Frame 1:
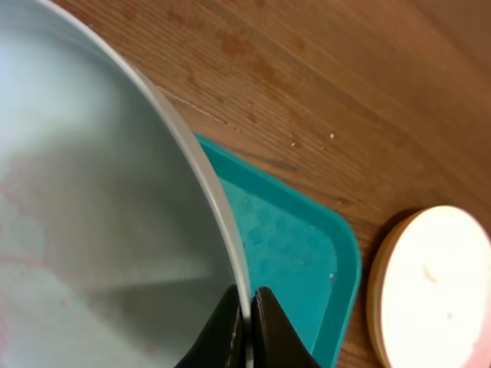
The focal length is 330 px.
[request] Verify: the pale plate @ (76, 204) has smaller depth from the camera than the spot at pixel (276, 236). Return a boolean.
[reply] true
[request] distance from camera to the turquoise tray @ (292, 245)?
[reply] It's about 27.6 centimeters away.
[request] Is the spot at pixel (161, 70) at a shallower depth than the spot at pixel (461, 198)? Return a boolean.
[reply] true
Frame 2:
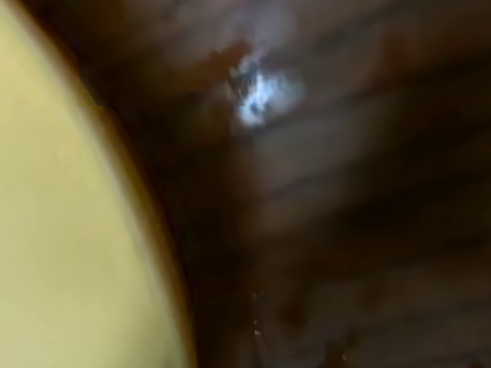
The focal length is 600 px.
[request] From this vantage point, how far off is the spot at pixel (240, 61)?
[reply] The depth is 11.0 centimeters.
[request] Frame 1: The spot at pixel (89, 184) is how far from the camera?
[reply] The spot at pixel (89, 184) sits about 12.3 centimeters away.
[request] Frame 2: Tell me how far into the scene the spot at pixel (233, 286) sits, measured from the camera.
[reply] Its depth is about 11.9 centimeters.
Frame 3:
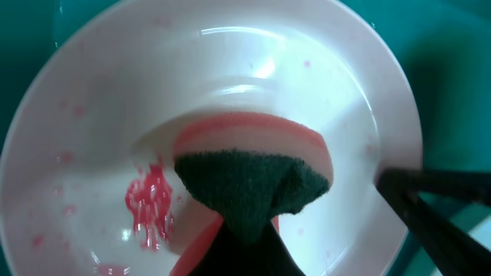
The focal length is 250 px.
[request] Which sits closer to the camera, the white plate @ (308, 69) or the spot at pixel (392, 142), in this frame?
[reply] The closer one is the white plate @ (308, 69).
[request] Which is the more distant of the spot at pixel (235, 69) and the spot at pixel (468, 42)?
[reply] The spot at pixel (468, 42), it's more distant.
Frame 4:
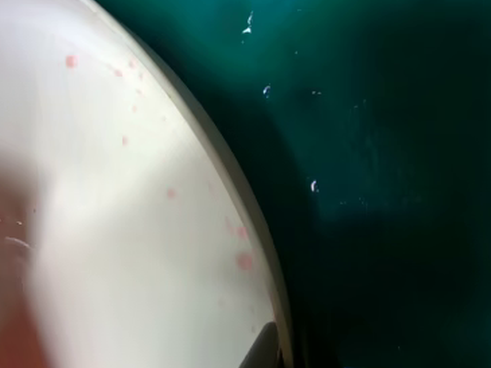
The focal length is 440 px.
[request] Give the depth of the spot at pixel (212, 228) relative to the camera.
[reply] The spot at pixel (212, 228) sits about 10.0 centimeters away.
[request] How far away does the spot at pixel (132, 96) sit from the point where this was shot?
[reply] I'd estimate 10.2 centimeters.
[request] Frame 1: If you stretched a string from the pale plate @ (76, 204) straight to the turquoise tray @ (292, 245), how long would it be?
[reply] It's about 18.7 centimeters.
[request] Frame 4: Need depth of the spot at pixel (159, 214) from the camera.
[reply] 10.6 centimeters, roughly.
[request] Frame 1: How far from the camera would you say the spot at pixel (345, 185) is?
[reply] 30.8 centimeters, roughly.
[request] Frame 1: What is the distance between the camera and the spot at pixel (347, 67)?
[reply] Estimated at 32.1 centimeters.
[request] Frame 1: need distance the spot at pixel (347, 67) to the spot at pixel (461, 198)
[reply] Somewhere around 20.5 centimeters.
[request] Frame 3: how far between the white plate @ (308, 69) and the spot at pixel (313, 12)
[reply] Around 2.6 centimeters.
